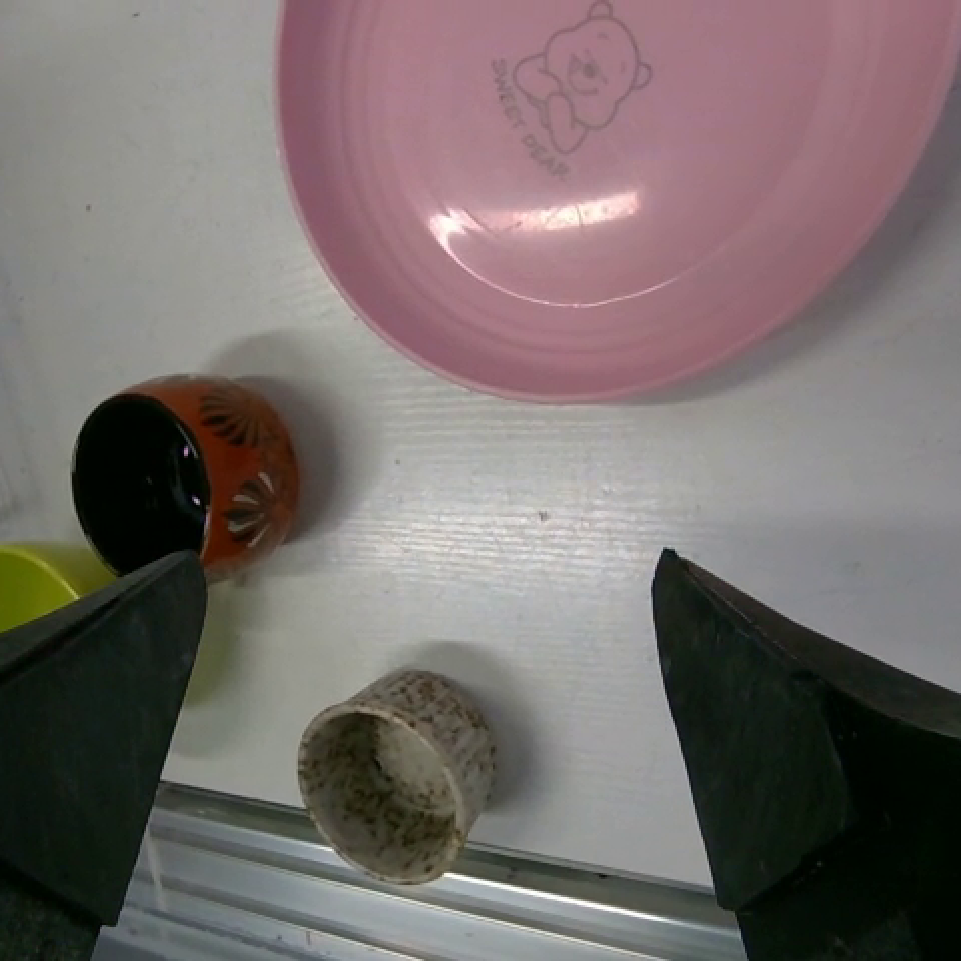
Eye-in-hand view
If the image centre were the origin and the x-axis pointed left, would the red-orange mug's x value be positive or negative? positive
If the red-orange mug were nudged slightly to the left in the image, would the gap between it and the probably grey-beige cup in the photo shrink? no
